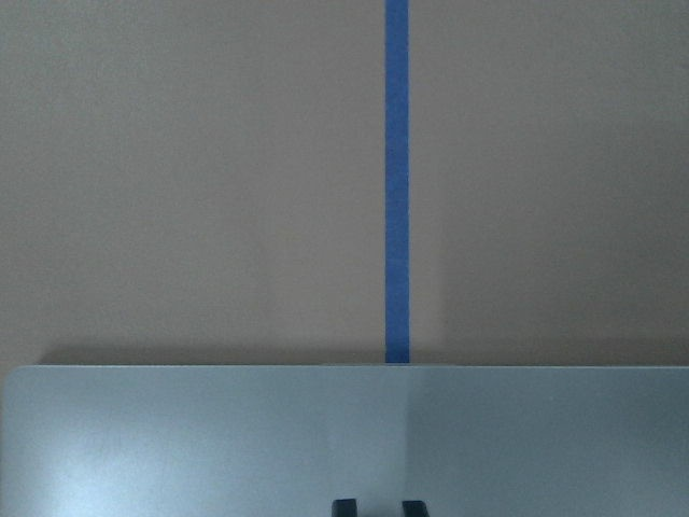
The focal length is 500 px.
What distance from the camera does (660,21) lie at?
21.2 centimetres

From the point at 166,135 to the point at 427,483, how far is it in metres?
0.180

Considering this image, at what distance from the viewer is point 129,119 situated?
0.217 m

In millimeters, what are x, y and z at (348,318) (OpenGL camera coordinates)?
(2, -24, -209)

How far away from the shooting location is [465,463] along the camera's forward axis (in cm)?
19.5

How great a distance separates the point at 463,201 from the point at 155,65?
14.6 centimetres

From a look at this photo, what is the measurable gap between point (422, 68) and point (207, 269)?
126 mm

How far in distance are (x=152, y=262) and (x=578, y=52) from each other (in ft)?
0.664

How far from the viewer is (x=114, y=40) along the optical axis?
0.219 m

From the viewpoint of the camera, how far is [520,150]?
0.211 metres

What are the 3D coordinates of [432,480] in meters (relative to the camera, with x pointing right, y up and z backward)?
(0.034, -0.086, -0.195)

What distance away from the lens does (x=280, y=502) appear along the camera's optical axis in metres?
0.196

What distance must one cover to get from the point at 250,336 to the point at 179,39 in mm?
133

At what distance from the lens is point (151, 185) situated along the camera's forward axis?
21.5cm

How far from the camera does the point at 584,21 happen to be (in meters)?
0.213

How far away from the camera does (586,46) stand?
212mm

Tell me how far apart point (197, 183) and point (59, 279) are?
0.072 meters

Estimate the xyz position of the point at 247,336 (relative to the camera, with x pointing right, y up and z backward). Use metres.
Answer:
(-0.041, -0.032, -0.210)
